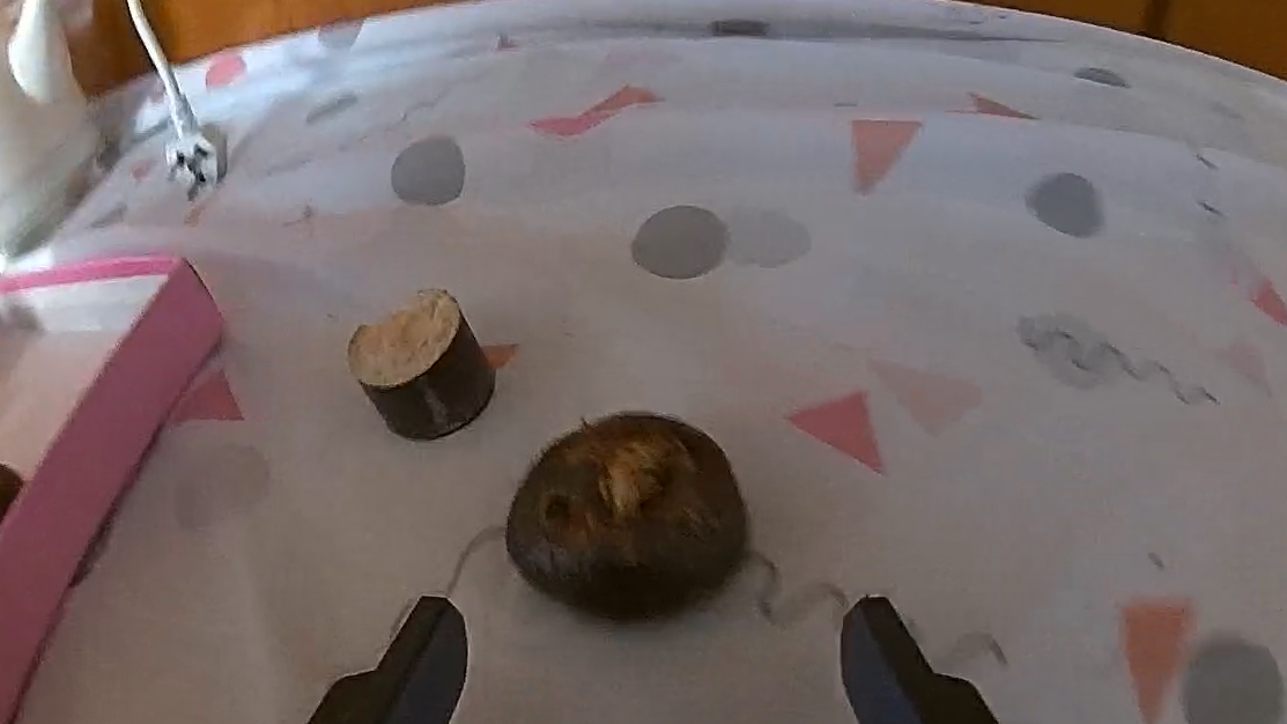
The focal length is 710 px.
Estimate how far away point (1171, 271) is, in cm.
19.2
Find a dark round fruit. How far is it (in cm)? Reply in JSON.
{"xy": [628, 532], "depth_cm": 12.9}
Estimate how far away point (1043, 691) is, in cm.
12.0
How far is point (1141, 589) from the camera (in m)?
0.130
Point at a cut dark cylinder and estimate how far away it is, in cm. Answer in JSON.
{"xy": [422, 364], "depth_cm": 16.5}
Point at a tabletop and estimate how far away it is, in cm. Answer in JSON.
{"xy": [1015, 258], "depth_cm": 20.1}
